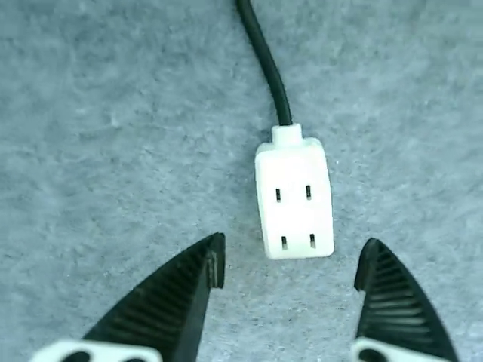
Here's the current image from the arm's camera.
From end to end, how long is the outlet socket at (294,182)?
0.057 m
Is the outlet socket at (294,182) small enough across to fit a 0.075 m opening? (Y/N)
Y
